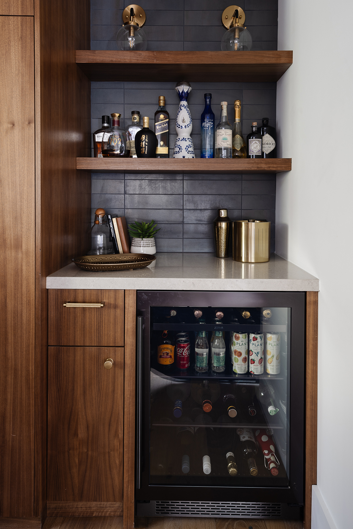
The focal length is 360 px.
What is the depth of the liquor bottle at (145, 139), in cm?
176.5
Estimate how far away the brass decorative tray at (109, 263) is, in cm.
155.2
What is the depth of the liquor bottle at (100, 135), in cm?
189.3
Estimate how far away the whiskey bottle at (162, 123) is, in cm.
185.6
